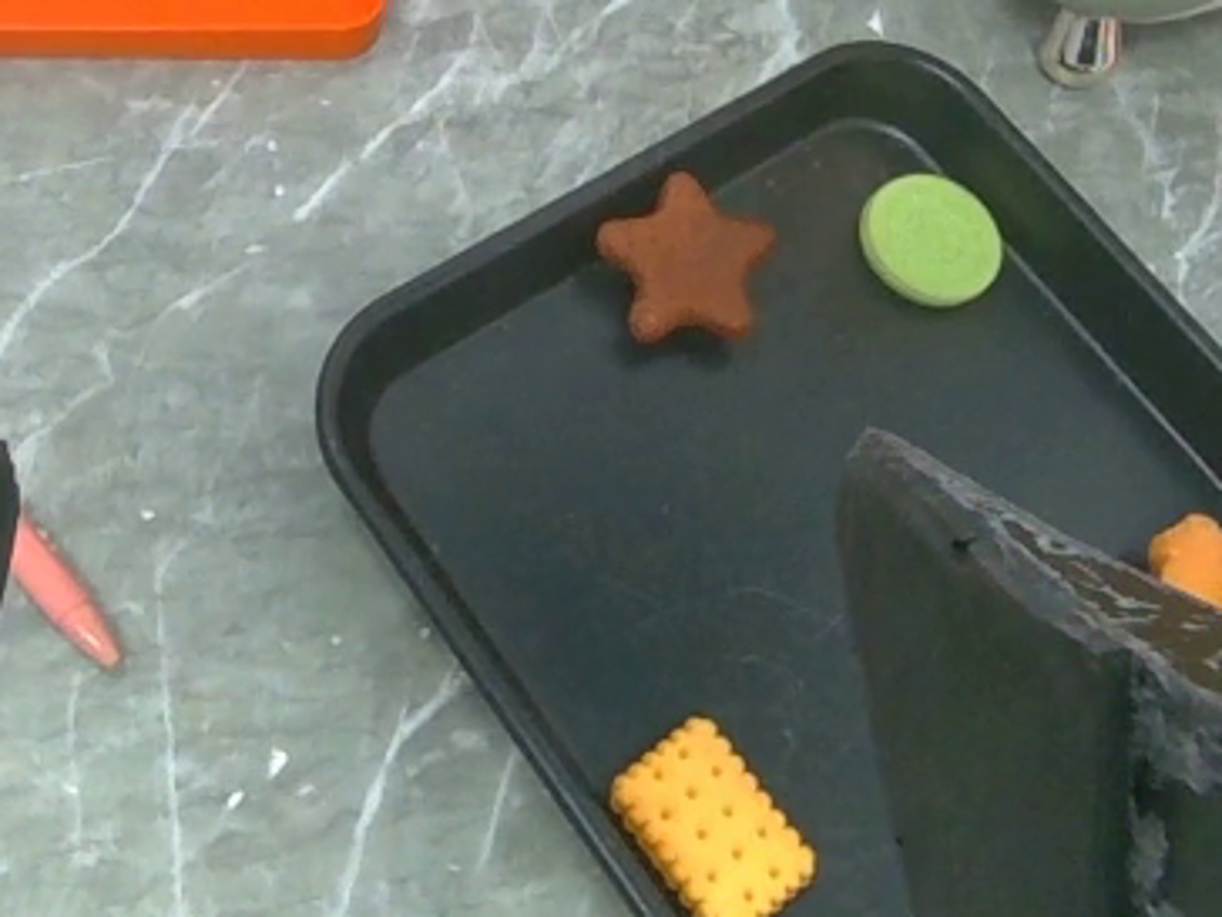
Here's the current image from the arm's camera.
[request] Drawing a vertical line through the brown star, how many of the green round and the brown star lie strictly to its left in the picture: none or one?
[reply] None.
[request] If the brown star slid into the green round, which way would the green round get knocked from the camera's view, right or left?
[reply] Right.
